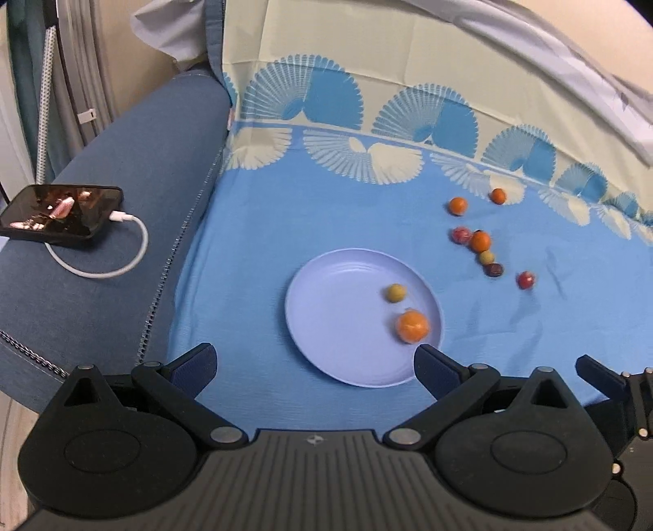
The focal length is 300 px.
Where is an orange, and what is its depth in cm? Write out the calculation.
Location: (413, 327)
Edges: (399, 336), (425, 316)
Size in the image = √((425 − 399)² + (336 − 316)²) = 33 px
Physical size ≈ 3.9 cm
Depth = focal length × physical size / size in the image = 300 × 3.9 / 33 = 35.5 cm
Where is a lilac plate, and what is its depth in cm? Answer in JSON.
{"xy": [341, 320], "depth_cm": 37.0}
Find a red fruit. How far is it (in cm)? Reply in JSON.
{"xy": [527, 279], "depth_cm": 42.8}
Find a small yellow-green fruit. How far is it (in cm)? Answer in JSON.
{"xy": [395, 293], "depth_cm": 38.3}
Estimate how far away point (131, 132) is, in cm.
34.4
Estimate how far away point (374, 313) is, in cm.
38.1
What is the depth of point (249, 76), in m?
0.522
